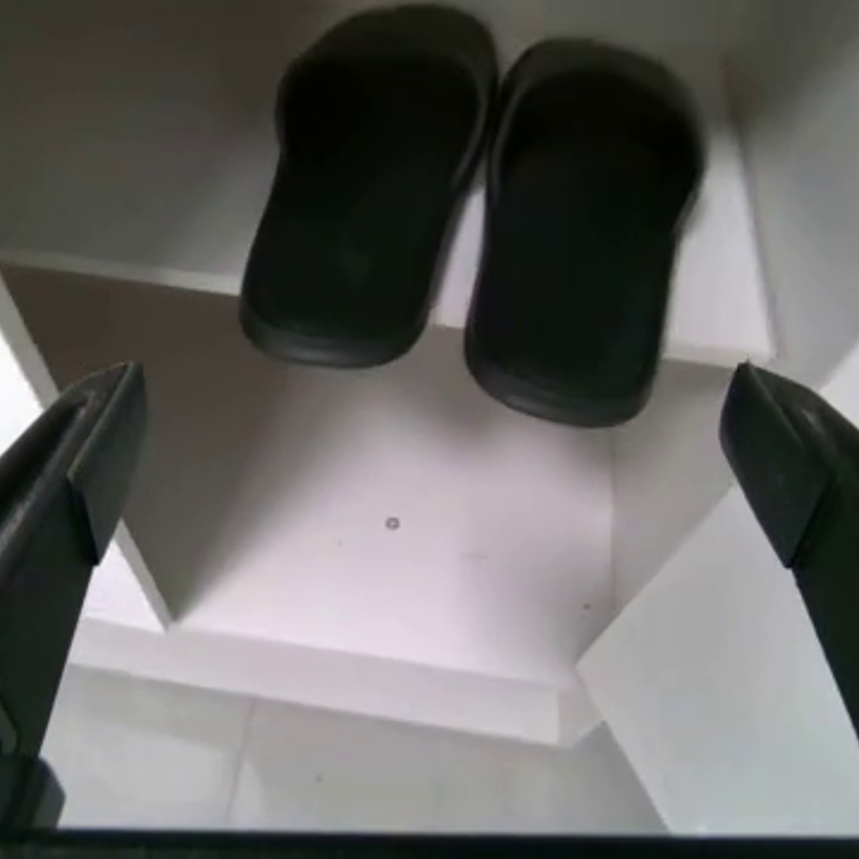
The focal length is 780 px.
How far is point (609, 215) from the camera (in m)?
0.305
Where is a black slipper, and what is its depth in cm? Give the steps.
Pixel: (595, 165)
Opposite edges: (488, 215), (673, 251)
Size in the image = √((673 - 488)² + (251 - 215)²) = 188 px
Real size ≈ 7.2 cm
Distance = focal length × real size / size in the image = 780 × 7.2 / 188 = 29.9 cm
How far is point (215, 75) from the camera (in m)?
0.391
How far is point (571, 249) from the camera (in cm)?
29.9
